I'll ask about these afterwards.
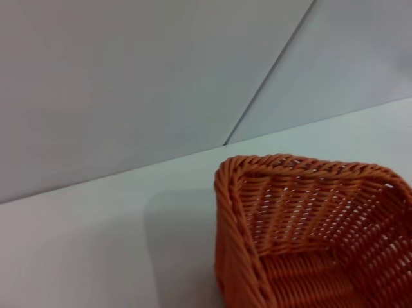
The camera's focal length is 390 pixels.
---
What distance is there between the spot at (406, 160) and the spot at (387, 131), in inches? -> 2.5 inches
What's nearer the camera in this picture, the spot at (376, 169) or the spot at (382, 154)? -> the spot at (376, 169)
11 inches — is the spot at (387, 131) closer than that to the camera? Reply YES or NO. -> NO
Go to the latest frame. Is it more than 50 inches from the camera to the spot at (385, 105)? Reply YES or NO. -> NO
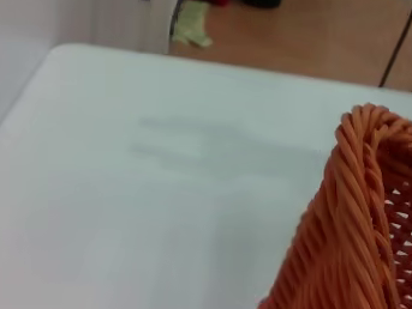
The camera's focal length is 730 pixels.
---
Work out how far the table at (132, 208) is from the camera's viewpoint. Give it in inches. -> 22.1 inches
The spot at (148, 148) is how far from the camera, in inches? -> 25.0 inches
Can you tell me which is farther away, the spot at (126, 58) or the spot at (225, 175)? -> the spot at (126, 58)
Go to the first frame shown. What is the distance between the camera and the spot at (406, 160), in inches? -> 24.2 inches
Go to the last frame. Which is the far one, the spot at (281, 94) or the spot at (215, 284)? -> the spot at (281, 94)
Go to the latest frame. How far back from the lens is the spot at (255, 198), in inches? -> 23.3 inches
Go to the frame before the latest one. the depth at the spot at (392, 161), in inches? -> 23.4 inches
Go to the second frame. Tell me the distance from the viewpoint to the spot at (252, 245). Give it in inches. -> 21.3 inches
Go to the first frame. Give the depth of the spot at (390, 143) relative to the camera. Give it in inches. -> 25.0 inches
